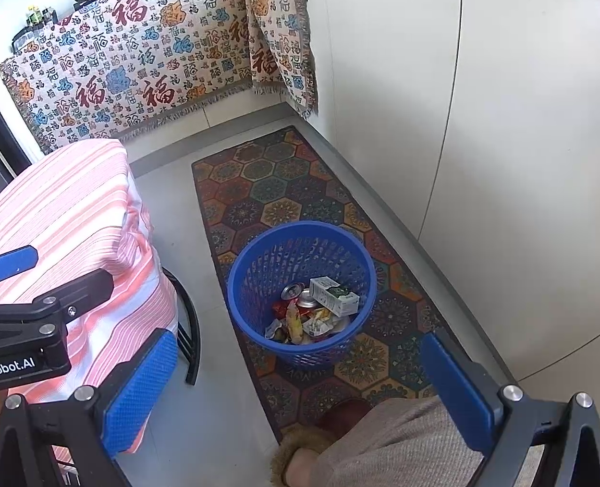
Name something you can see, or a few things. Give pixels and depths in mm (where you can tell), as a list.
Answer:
- white carton (334,295): 576 mm
- patterned runner rug (303,213): 915 mm
- blue mesh wastebasket (255,275)

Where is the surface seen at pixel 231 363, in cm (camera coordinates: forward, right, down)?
(65.8, -16.2, 28.6)

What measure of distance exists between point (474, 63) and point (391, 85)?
226mm

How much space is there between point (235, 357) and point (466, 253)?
0.56 m

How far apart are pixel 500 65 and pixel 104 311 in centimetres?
65.3

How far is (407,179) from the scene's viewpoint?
63.5cm

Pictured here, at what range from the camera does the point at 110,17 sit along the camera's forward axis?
61.5cm

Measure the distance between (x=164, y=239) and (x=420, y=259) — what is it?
0.79 meters

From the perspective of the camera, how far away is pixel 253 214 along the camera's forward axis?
3.063 feet

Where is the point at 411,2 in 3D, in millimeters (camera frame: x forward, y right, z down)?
(354, 191, -408)

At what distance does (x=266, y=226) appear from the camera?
0.90 meters

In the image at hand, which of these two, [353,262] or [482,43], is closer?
[482,43]

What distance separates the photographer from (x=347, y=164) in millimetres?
1012

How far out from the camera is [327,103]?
0.83 m

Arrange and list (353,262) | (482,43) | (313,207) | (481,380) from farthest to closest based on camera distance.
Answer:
(313,207) > (353,262) > (482,43) > (481,380)

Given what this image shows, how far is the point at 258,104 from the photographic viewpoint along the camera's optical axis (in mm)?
1178

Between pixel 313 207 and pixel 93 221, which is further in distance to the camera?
pixel 313 207

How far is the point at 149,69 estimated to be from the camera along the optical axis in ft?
2.74
